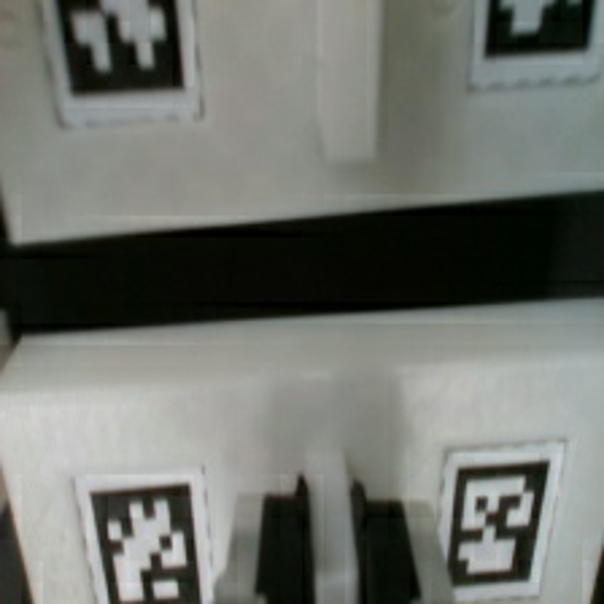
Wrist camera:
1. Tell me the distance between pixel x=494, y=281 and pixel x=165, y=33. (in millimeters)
81 millimetres
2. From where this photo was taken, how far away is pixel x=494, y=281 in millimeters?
105 millimetres
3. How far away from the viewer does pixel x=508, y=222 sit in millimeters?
101 millimetres
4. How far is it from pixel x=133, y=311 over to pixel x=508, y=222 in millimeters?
89 millimetres
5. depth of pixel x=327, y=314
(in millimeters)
105 millimetres
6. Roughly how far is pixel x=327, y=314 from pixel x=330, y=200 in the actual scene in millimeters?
25 millimetres
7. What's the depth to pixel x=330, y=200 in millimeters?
84 millimetres
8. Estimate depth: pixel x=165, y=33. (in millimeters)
74 millimetres
